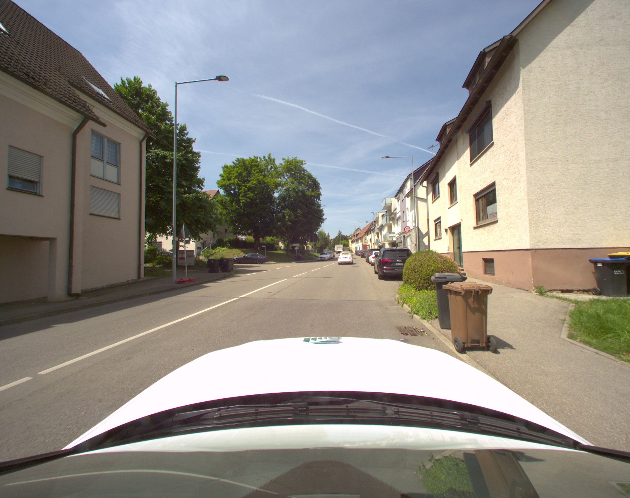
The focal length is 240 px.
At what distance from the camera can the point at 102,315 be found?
19.3ft

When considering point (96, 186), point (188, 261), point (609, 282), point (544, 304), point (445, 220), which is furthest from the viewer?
point (188, 261)

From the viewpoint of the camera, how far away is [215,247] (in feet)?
128

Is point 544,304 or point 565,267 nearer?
point 544,304

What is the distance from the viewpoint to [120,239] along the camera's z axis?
1250cm

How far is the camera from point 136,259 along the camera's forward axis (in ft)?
44.0

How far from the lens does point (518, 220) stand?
276 inches

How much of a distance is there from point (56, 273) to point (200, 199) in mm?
9435

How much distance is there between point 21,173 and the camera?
296 inches

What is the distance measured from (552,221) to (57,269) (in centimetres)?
1598

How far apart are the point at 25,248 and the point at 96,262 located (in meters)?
2.59

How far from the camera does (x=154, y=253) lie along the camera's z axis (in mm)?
23211

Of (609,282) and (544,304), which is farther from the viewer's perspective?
(609,282)

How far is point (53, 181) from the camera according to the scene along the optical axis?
8280 mm

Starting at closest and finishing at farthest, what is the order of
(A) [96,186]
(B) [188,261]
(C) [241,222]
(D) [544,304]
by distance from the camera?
(D) [544,304] → (A) [96,186] → (B) [188,261] → (C) [241,222]

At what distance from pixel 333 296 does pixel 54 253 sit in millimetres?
10123

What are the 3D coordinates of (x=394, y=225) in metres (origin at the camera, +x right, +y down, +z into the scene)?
(11.83, -3.48, 37.15)

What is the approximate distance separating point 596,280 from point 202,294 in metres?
11.8

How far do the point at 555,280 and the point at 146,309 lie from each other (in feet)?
36.8

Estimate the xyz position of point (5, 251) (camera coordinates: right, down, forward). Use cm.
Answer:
(-1106, 15, 830)

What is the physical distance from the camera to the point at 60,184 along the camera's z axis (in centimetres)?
850

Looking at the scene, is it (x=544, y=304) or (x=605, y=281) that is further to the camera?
(x=605, y=281)

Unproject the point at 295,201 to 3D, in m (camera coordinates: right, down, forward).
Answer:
(-3.95, -7.69, 39.53)
